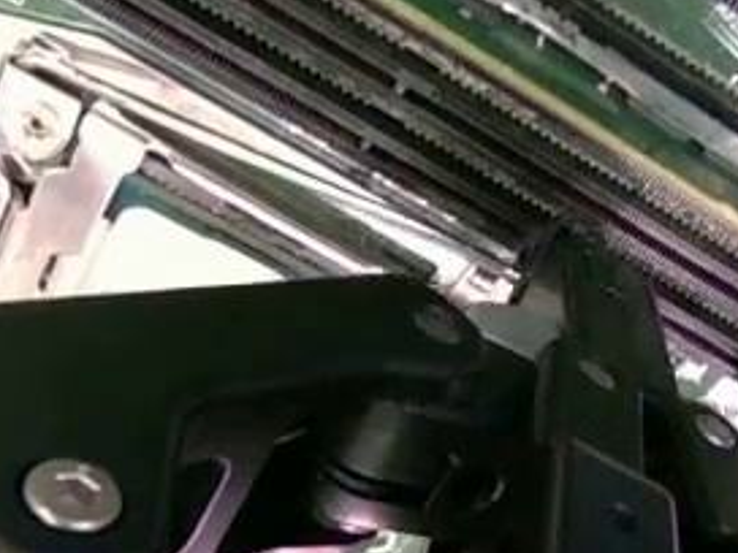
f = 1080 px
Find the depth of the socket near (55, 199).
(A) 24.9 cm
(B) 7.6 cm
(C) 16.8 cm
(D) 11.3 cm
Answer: (C) 16.8 cm
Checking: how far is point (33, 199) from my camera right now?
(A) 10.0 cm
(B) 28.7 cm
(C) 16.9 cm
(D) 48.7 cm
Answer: (C) 16.9 cm
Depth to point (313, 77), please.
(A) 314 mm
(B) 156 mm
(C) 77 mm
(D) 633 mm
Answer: (B) 156 mm
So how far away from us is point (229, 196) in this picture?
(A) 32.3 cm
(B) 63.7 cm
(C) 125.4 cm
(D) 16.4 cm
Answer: (D) 16.4 cm
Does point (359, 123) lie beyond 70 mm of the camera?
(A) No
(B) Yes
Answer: (B) Yes
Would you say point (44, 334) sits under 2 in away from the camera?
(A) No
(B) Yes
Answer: (A) No
